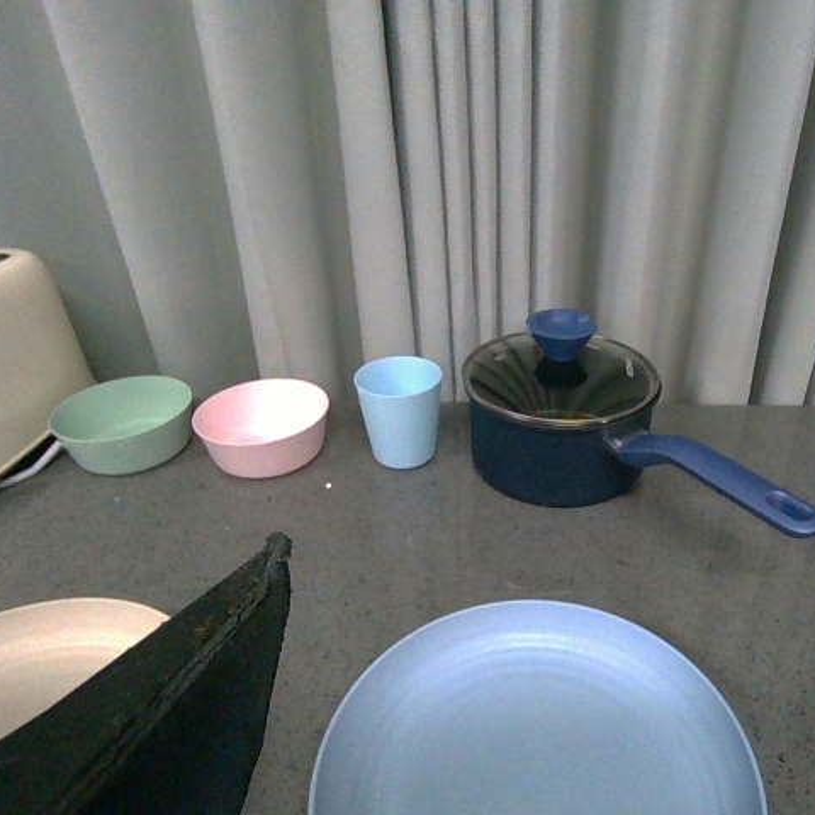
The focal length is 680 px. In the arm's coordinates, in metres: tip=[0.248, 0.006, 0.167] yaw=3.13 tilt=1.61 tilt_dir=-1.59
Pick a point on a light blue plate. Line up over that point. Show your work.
Light blue plate: pixel (532, 712)
Spot straight below the gripper: below the picture
Error right in the picture ≈ -0.002 m
Error up in the picture ≈ 0.181 m
Picture right, in the arm's axes = (cos(yaw), sin(yaw)) = (cos(3.13), sin(3.13)) = (-1.000, 0.012)
Picture up, in the arm's axes = (-sin(yaw), cos(yaw)) = (-0.012, -1.000)
Move = error right * picture right + error up * picture up = -0.002 * (-1.000, 0.012) + 0.181 * (-0.012, -1.000) = (0.000, -0.181) m
Goal = tip + move = (0.248, 0.006) + (0.000, -0.181) = (0.248, -0.175) m
Distance to move = sqrt(0.000^2 + (-0.181)^2) = 0.181 m
Lined up before moving (within 0.02 m)? 0.181 >= 0.02, so no
